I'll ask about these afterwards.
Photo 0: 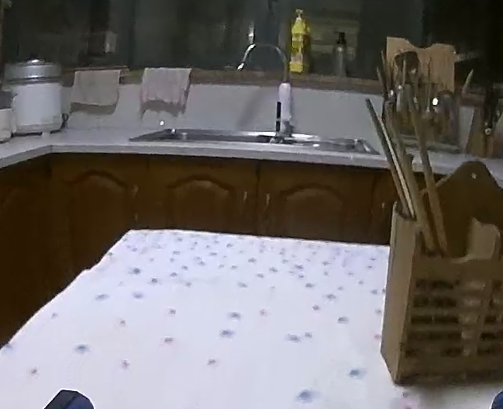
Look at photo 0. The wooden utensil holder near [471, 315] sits 1 ft from the camera.
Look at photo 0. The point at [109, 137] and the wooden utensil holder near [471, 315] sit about 5 ft from each other.
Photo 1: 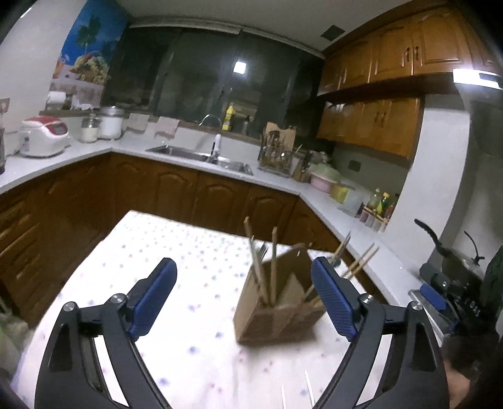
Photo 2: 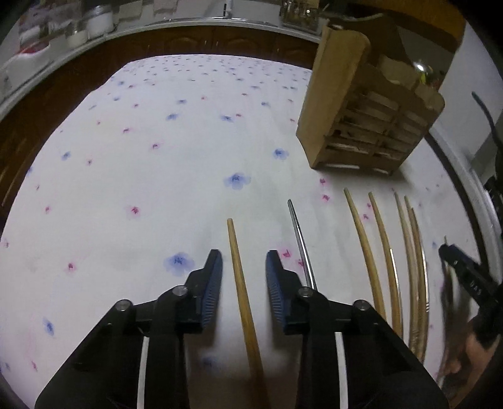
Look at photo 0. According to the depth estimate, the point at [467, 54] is 6 ft from the camera.
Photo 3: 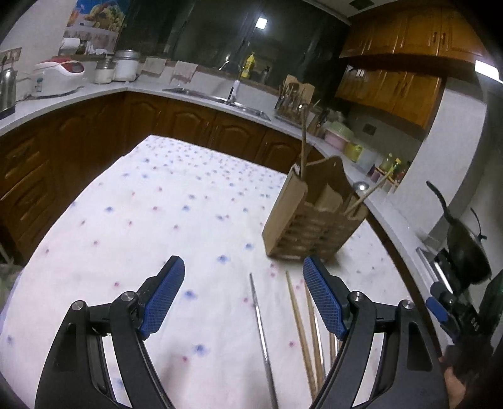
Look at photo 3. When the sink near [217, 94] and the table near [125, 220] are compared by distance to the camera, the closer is the table.
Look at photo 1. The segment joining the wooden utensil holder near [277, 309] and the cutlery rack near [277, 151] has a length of 5 ft.
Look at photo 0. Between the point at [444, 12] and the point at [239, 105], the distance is 3 ft.
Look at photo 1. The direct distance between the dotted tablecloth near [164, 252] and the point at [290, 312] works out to 1 ft.
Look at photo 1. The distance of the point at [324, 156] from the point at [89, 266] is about 7 ft.
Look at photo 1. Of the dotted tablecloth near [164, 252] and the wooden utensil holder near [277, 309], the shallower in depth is the wooden utensil holder.
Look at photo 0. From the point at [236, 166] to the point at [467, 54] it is 4 ft.
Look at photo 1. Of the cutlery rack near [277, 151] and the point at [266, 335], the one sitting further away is the cutlery rack near [277, 151].
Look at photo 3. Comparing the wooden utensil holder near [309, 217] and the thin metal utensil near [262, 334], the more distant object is the wooden utensil holder.
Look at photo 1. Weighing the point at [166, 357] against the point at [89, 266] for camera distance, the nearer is the point at [166, 357].
